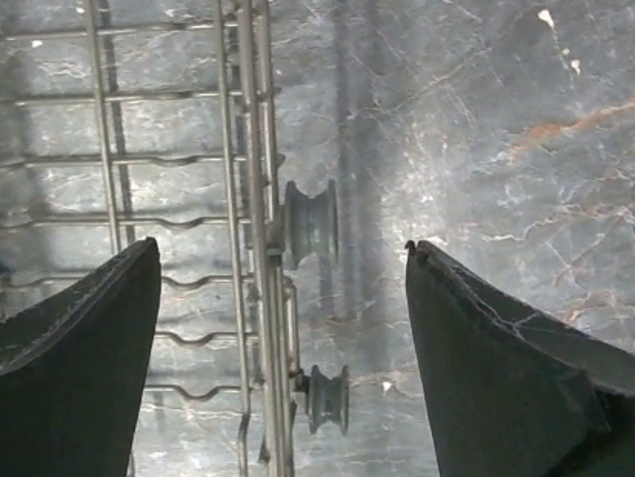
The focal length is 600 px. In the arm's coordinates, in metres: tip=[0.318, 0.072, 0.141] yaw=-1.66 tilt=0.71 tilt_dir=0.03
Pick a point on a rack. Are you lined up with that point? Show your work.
Rack: at (274, 231)
Spot straight below the gripper: (294, 225)
Gap right in the image: about -0.008 m
Gap up in the image: about -0.004 m
Image right, in the arm's axes = (cos(yaw), sin(yaw)) = (cos(-1.66), sin(-1.66)) = (-0.089, -0.996)
Image up, in the arm's axes = (-sin(yaw), cos(yaw)) = (0.996, -0.089)
Move = gap right * image right + gap up * image up = -0.008 * (-0.089, -0.996) + (-0.004) * (0.996, -0.089) = (-0.003, 0.008) m
Goal = tip + move = (0.318, 0.072) + (-0.003, 0.008) = (0.315, 0.080) m
Length of the move = sqrt((-0.003)^2 + 0.008^2) = 0.009 m
Lined up (within 0.02 m)? 0.009 < 0.02, so yes
